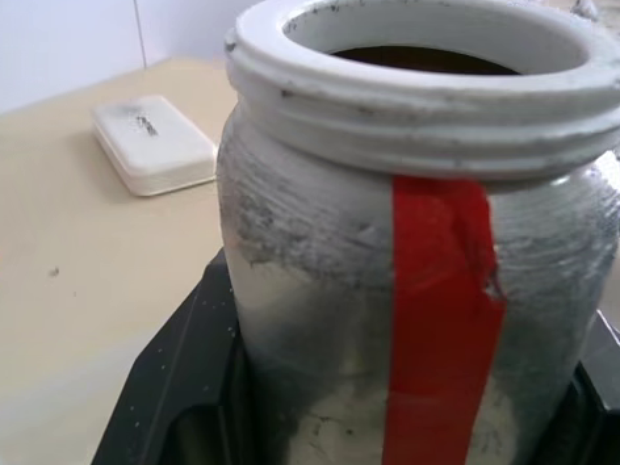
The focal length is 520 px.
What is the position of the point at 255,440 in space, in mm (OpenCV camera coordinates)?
(-7, 29, 72)

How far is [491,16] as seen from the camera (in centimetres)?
6.2

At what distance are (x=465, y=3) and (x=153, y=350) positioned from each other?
5.8 centimetres

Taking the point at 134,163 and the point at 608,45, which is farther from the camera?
the point at 134,163

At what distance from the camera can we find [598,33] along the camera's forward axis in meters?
0.059

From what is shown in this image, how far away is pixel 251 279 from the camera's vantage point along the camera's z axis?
0.059 m

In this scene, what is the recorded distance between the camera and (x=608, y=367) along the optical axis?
62 mm

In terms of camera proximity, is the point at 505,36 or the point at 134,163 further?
the point at 134,163

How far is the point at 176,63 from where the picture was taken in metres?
0.851

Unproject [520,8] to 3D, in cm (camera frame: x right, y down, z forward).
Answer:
(2.6, -2.7, 6.1)

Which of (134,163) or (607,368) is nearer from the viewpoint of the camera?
(607,368)

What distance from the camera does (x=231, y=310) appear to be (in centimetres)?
7.0

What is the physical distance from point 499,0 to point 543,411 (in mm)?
50

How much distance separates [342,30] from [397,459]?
0.172 feet

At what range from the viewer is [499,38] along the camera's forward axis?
62mm

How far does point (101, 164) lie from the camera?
537mm

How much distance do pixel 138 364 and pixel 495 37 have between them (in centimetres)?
6.0

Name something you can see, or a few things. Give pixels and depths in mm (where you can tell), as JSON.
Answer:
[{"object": "white case", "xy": [153, 143], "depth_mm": 462}, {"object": "jar", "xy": [424, 297]}]
